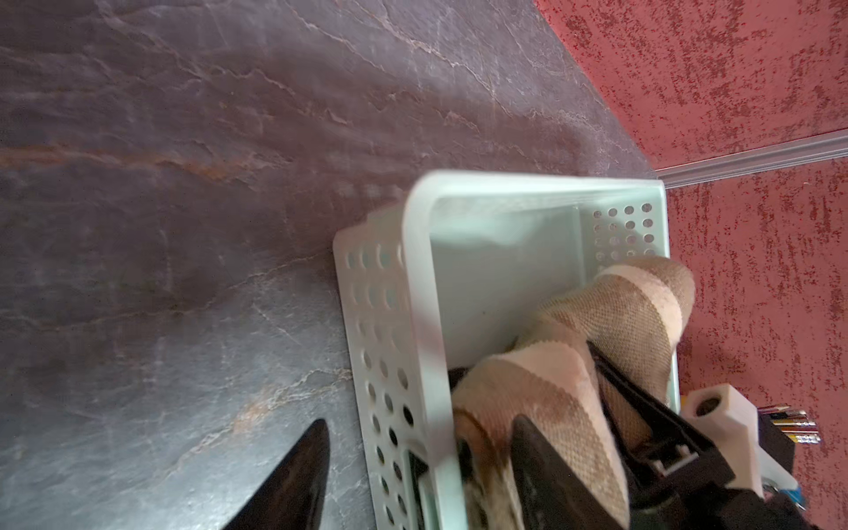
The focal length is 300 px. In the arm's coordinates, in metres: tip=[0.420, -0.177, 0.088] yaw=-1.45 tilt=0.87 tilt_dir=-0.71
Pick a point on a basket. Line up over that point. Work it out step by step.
Basket: at (425, 278)
Going straight down, the gripper lands at: (323, 376)
Gap right in the image ≈ 0.003 m
Gap up in the image ≈ 0.046 m
Image right, in the arm's axes = (cos(yaw), sin(yaw)) = (cos(-1.45), sin(-1.45)) = (0.121, -0.993)
Image up, in the arm's axes = (-sin(yaw), cos(yaw)) = (0.993, 0.121)
Move = gap right · image right + gap up · image up = 0.003 · (0.121, -0.993) + 0.046 · (0.993, 0.121) = (0.046, 0.003) m
New position = tip + move = (0.420, -0.177) + (0.046, 0.003) = (0.466, -0.174) m
Distance to move = √(0.046² + 0.003²) = 0.046 m
Already lined up (within 0.02 m)? 0.046 ≥ 0.02, so no
